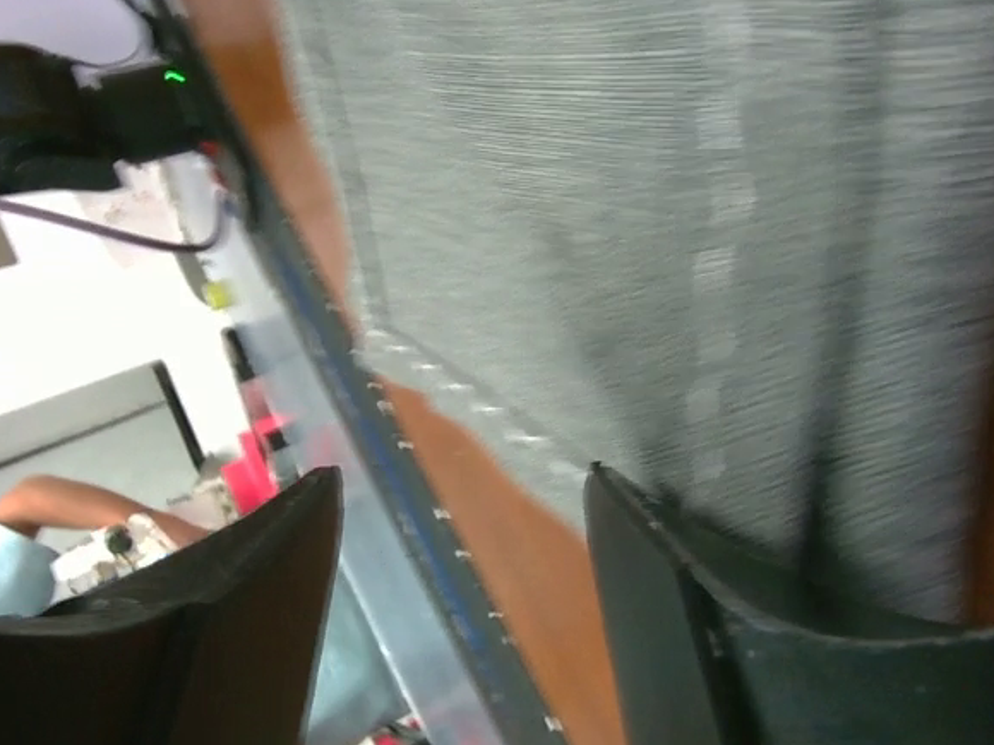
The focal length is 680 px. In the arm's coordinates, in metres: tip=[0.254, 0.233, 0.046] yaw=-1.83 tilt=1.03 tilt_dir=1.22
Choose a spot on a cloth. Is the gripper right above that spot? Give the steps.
Cloth: pixel (628, 196)
Spot straight below the gripper: (591, 417)
Gap right in the picture ≈ -0.001 m
Gap up in the picture ≈ 0.059 m
Picture right, in the arm's axes = (cos(yaw), sin(yaw)) = (cos(-1.83), sin(-1.83)) = (-0.256, -0.967)
Picture up, in the arm's axes = (-sin(yaw), cos(yaw)) = (0.967, -0.256)
Move = gap right × picture right + gap up × picture up = -0.001 × (-0.256, -0.967) + 0.059 × (0.967, -0.256) = (0.057, -0.014) m
Target = tip + move = (0.254, 0.233) + (0.057, -0.014) = (0.311, 0.219) m
Length of the move = √(0.057² + (-0.014)²) = 0.059 m
Lined up (within 0.02 m)? 0.059 ≥ 0.02, so no
